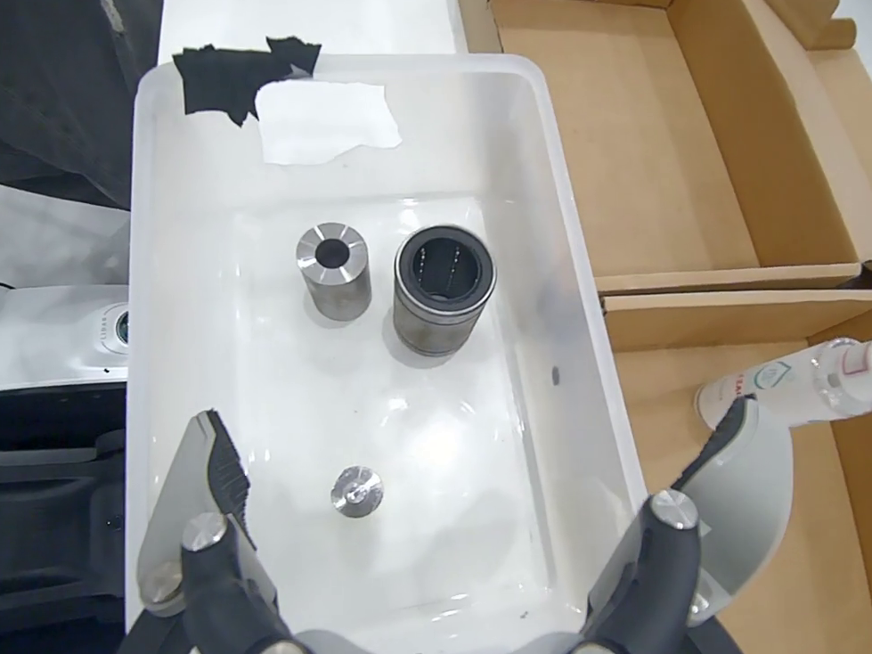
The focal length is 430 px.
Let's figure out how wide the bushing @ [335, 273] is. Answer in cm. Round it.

I'd say 3 centimetres.

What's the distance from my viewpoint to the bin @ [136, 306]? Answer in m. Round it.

Maybe 0.16 metres.

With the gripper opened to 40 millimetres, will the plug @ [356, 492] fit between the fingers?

yes

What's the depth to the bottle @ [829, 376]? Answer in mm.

Estimated at 197 millimetres.

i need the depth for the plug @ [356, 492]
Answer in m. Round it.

Looks like 0.20 metres.

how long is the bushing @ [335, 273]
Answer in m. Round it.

Around 0.06 metres long.

